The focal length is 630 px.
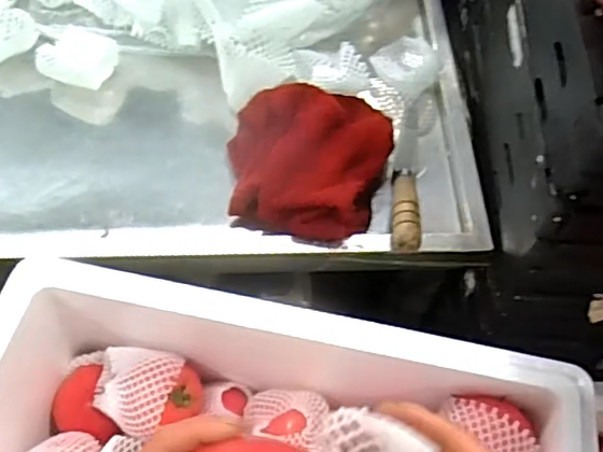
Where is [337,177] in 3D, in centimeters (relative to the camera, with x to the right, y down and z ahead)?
(3.4, -4.6, 59.8)

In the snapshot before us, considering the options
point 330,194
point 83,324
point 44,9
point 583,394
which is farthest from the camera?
point 44,9

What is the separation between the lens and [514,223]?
556mm

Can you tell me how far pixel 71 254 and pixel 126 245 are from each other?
0.049 metres

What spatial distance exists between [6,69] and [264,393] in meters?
0.471

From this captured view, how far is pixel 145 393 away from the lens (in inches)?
23.11

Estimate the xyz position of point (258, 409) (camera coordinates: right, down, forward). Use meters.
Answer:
(-0.042, 0.182, 0.626)

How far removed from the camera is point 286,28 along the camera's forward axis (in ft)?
2.253

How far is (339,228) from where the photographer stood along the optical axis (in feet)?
1.909

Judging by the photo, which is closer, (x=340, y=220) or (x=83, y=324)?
(x=340, y=220)

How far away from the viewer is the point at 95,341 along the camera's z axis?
66.2 cm

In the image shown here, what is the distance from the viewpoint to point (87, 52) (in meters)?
0.701

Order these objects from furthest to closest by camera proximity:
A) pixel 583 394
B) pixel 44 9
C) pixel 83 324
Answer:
pixel 44 9, pixel 83 324, pixel 583 394

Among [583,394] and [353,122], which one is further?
[353,122]

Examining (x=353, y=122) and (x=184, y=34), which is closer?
(x=353, y=122)

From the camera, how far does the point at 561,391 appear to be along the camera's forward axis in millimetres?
514

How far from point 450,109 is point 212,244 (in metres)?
0.296

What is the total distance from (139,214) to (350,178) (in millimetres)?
210

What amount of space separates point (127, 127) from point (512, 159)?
0.406 m

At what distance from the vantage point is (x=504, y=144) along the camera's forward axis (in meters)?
0.584

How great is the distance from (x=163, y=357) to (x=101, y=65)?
333 millimetres

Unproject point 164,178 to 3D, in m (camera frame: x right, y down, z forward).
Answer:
(-0.141, -0.049, 0.650)

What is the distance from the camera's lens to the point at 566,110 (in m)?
0.464
